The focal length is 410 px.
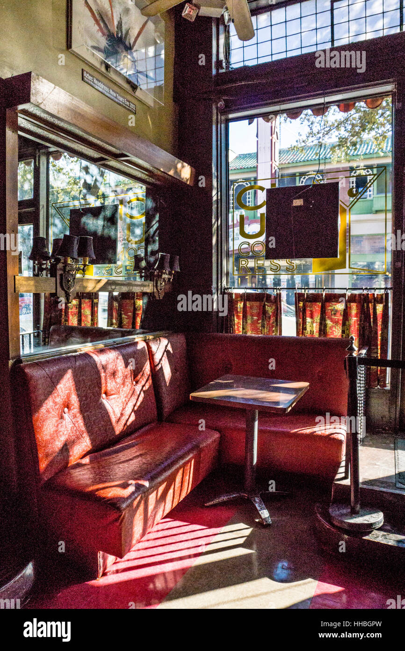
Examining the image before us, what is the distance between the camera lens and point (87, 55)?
2.98m

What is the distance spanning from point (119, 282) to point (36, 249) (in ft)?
2.45

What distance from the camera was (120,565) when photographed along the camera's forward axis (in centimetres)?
221

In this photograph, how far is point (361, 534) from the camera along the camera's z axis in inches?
87.7

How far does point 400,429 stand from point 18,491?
10.7ft

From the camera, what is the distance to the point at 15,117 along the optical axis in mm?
2316

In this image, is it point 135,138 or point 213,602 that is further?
point 135,138

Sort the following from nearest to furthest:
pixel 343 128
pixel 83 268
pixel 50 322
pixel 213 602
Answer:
pixel 213 602 → pixel 50 322 → pixel 83 268 → pixel 343 128

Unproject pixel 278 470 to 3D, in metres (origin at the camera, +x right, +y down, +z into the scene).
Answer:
(0.57, 1.07, 3.06)

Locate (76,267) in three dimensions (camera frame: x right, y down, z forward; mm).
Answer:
(-823, -377, 2699)

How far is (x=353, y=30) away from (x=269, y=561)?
14.5 feet

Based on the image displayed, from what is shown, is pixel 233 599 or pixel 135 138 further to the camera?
pixel 135 138

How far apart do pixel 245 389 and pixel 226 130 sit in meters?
3.00

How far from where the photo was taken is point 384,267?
3840mm

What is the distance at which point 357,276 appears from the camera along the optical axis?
393cm

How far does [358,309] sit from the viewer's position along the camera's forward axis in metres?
3.90

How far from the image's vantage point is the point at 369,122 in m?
3.92

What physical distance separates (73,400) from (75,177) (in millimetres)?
1811

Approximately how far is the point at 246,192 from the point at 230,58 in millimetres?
1401

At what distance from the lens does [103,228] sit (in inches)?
146

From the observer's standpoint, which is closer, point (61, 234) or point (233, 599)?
point (233, 599)

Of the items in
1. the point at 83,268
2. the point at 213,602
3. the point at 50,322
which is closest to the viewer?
the point at 213,602

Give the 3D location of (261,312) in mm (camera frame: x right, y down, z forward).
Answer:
(604, -131, 4223)
